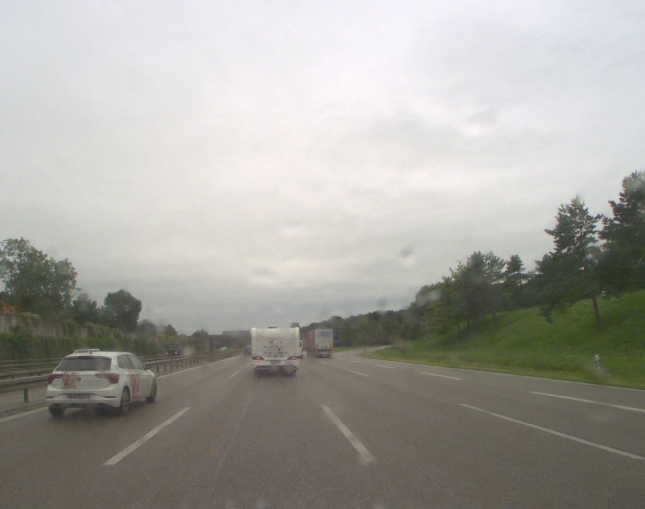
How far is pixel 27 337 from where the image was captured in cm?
4928

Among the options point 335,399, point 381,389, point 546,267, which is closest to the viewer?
point 335,399

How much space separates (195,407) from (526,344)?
41.8 metres

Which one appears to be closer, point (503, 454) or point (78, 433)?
point (503, 454)

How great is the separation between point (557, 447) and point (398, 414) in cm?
360

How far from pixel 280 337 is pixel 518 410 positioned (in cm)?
1357

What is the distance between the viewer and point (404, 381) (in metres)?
20.1

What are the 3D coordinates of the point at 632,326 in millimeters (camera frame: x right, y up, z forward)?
(22355, -5493, 37389)

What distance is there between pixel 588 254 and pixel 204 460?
4247 cm

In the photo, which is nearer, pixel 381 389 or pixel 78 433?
pixel 78 433

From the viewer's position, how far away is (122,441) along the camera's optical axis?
7027mm

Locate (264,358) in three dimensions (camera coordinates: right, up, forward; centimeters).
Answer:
(-285, -500, 2249)

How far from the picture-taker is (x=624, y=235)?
40.1 meters

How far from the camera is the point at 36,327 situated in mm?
54069

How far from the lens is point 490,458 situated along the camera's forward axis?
20.3 ft

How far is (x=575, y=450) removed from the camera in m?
6.74

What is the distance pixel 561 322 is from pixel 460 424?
1757 inches

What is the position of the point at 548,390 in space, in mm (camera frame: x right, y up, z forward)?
(7285, -4448, 15991)

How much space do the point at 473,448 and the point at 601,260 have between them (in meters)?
39.0

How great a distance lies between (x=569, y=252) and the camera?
43.1m

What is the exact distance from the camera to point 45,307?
2383 inches

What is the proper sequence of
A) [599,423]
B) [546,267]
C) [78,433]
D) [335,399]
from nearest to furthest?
1. [78,433]
2. [599,423]
3. [335,399]
4. [546,267]
